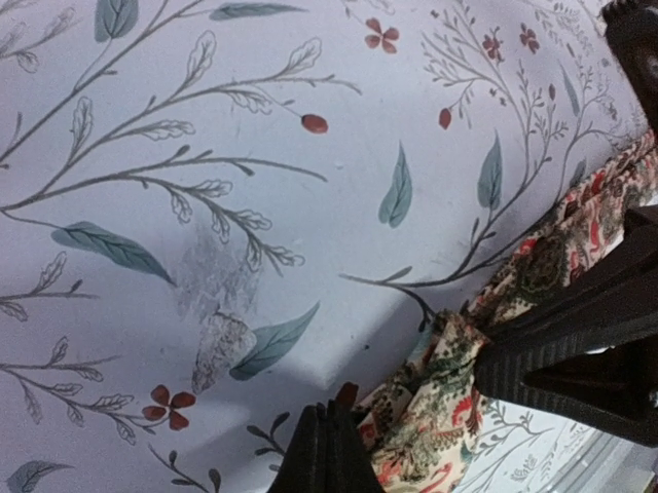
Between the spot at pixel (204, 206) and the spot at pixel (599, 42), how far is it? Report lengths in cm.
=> roughly 27.8 cm
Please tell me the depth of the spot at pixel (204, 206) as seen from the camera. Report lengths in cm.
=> Roughly 8.6 cm.
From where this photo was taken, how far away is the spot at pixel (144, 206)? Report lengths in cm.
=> Looks like 8.0 cm.
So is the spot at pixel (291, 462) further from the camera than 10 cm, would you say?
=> no
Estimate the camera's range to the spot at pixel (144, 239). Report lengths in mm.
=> Looks like 81 mm.
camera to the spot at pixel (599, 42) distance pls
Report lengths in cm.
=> Estimated at 17.0 cm.
